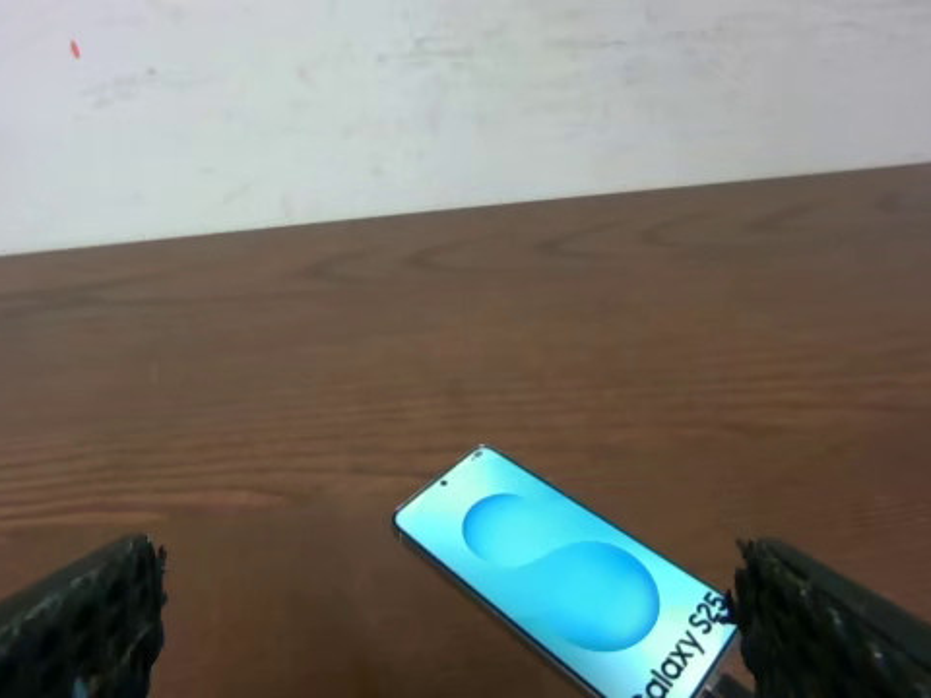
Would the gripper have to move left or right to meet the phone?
right
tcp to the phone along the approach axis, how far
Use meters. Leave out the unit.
0.11
